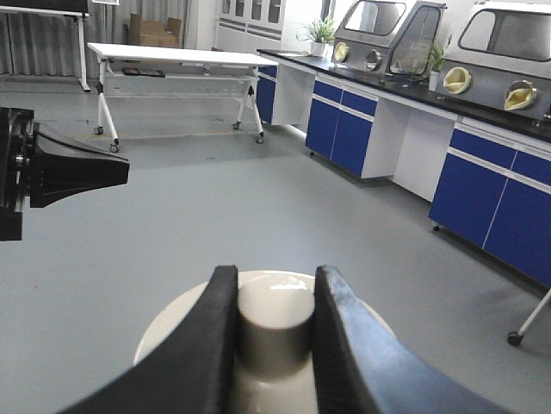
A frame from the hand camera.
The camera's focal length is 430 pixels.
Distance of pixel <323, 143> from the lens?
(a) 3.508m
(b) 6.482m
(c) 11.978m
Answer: (a) 3.508m
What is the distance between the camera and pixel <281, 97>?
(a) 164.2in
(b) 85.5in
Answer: (a) 164.2in
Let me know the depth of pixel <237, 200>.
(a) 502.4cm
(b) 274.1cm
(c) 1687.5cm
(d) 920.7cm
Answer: (b) 274.1cm
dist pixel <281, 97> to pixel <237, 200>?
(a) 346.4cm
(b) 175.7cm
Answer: (b) 175.7cm
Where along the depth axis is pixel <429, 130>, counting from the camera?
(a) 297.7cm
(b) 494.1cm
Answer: (a) 297.7cm
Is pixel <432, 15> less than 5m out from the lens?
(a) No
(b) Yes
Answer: (b) Yes
